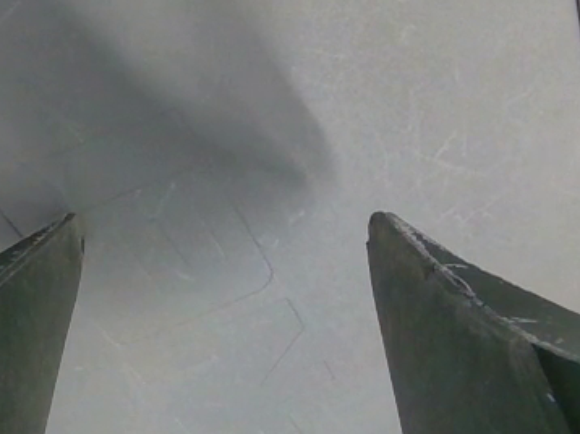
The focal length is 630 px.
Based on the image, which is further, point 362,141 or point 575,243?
point 575,243

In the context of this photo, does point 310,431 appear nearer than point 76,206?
No

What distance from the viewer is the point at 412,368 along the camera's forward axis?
12.2 cm

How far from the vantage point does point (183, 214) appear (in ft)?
0.532

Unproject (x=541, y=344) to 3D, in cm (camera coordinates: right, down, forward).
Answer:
(2.9, 1.5, 7.9)

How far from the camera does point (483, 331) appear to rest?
0.289 ft

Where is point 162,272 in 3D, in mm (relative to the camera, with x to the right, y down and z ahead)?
(-34, 15, 169)

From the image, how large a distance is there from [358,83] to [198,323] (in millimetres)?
81

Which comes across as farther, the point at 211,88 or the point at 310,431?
the point at 310,431

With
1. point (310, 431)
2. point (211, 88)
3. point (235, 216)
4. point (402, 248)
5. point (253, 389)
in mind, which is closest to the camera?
point (402, 248)

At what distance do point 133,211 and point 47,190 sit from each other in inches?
0.86

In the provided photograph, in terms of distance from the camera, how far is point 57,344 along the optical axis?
13.3cm

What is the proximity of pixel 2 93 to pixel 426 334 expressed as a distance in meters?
0.098

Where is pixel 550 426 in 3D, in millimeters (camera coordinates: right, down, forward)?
(27, 22, 72)

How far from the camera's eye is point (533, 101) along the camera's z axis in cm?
18.3

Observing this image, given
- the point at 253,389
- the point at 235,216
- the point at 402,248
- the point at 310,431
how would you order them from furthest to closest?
the point at 310,431, the point at 253,389, the point at 235,216, the point at 402,248

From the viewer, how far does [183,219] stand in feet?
0.535

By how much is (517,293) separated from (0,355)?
82 millimetres

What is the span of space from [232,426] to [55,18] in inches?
5.57

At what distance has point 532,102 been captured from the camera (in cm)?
18.3

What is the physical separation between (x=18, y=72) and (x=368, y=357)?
0.142 m

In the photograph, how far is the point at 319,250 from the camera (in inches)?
7.26

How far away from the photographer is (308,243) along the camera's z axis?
182 millimetres
